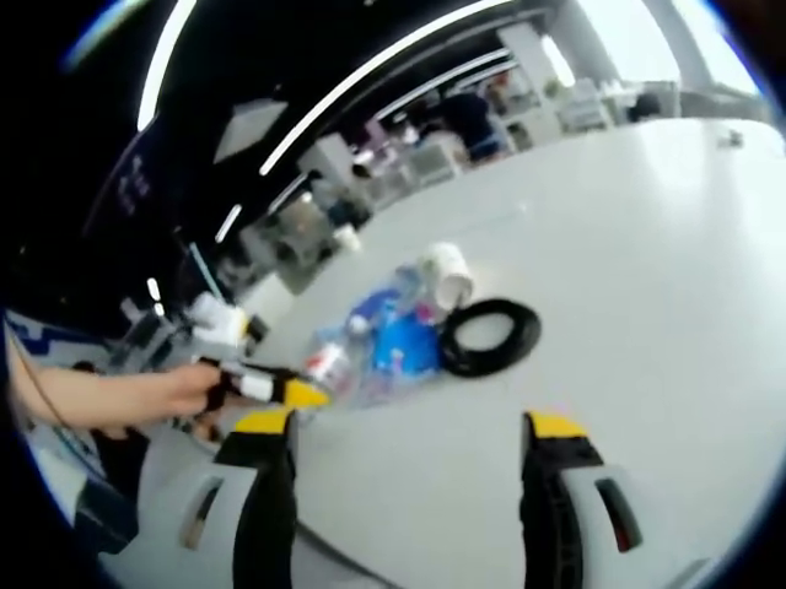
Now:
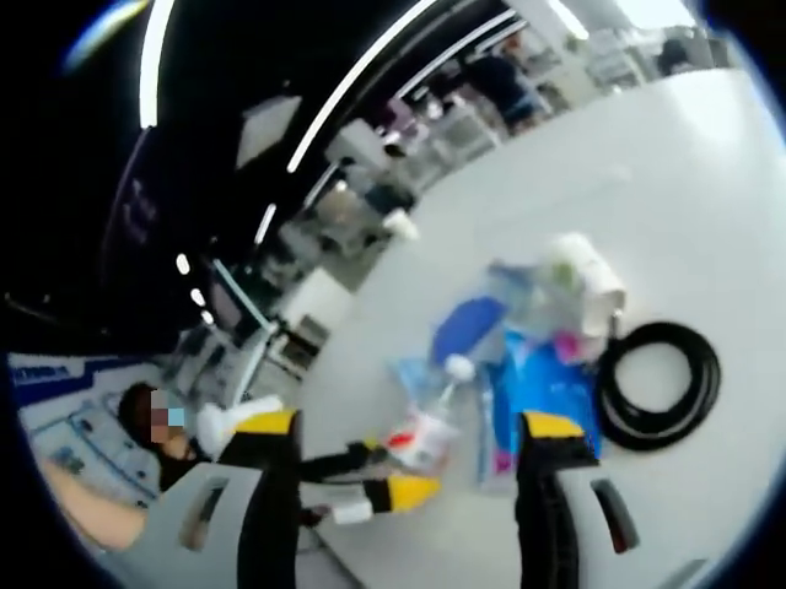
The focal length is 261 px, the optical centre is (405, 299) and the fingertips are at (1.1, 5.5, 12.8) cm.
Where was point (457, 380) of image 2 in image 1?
[352, 333]
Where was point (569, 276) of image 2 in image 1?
[431, 268]
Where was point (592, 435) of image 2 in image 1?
[435, 367]
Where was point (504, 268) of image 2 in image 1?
[403, 269]
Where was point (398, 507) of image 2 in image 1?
[291, 403]
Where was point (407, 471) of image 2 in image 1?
[311, 382]
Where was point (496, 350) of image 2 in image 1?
[380, 319]
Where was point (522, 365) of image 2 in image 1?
[391, 324]
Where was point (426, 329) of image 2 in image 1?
[346, 311]
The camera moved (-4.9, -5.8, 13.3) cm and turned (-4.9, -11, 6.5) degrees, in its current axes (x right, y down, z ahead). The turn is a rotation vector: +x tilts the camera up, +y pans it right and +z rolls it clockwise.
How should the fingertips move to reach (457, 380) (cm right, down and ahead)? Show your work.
Same point in image 1: (352, 333)
Lens distortion: small
With the camera's turn undone = (352, 333) rotated by (4.9, 11, -6.5) degrees = (406, 313)
Parallax in y = 313 − 380 = -67 px
Pixels from centre = 313 − 299 = 14 px
Depth = (focal length × move down − pixels from centre × move ahead) / parallax = (261 × (-5.8) − 14 × 13.3) / (-67) = (-1513.8 − 186.2) / (-67) = -1700 / (-67) = 25.4 cm
Right of the camera ≈ 5.3 cm
Down from the camera ≈ 8.3 cm
Offset = (right, down, depth) − fingertips = (5.3, 8.3, 25.4) − (1.1, 5.5, 12.8) = (4.2, 2.8, 12.6) cm
Between the fingers? no
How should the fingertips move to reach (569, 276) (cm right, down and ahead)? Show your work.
Same point in image 1: (431, 268)
Lens distortion: too large to triangulate
Estimated depth ≈ 19.1 cm
Right of the camera ≈ 14.0 cm
Down from the camera ≈ -1.9 cm
Offset = (right, down, depth) − fingertips = (14.0, -1.9, 19.1) − (1.1, 5.5, 12.8) = (12.9, -7.4, 6.3) cm
Between the fingers? no
